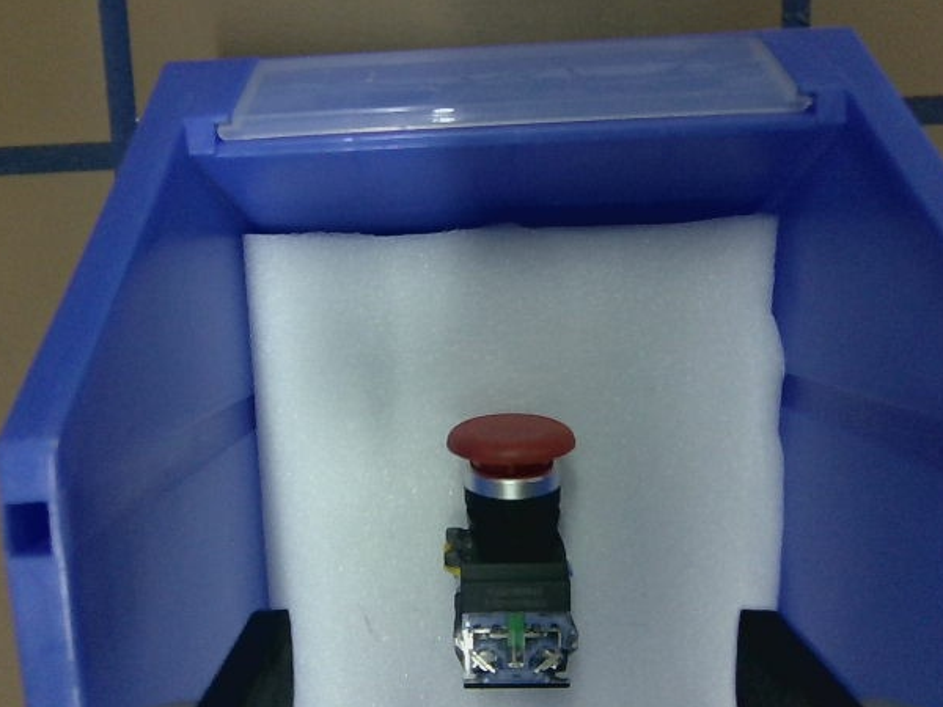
[request] If the gripper moves 30 mm in the direction it points, is it still short of the red button, or not?
[A] No [B] Yes
[reply] [B] Yes
[request] how about the red button, up or down from the gripper's centerline in the gripper cam?
[A] down [B] up
[reply] [B] up
